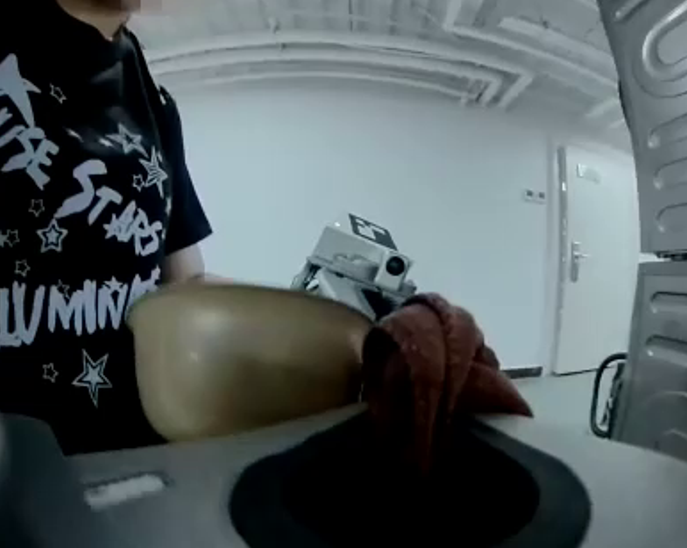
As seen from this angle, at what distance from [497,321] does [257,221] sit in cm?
199.5

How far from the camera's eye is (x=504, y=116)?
1.794 m

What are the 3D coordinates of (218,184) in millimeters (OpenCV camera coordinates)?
(-1019, -701, 2097)

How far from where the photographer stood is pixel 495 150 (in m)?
1.815

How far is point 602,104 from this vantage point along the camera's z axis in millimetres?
1362

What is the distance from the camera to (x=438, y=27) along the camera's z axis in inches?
55.65

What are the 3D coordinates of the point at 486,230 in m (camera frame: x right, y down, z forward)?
(1.075, -0.339, 1.834)

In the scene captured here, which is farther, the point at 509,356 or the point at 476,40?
the point at 509,356

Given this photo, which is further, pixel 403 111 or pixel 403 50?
pixel 403 111

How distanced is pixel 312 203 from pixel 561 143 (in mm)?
2213

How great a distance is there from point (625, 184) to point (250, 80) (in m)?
3.589

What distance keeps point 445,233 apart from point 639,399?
1656 millimetres

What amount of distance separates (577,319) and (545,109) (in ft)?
6.302

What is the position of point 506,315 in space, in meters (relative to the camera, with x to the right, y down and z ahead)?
(1.244, 0.335, 1.819)

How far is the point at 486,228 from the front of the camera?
183.3 centimetres

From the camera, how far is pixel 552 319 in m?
1.759

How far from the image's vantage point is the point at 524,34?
1.117 m

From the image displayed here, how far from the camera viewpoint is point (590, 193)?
1662mm

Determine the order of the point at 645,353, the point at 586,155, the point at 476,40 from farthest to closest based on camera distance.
the point at 586,155
the point at 476,40
the point at 645,353

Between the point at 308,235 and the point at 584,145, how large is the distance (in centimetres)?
256.7

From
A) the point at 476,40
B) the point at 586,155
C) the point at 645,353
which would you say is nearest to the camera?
the point at 645,353

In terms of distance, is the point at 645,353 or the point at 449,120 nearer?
the point at 645,353

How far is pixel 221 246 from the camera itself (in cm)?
209.8
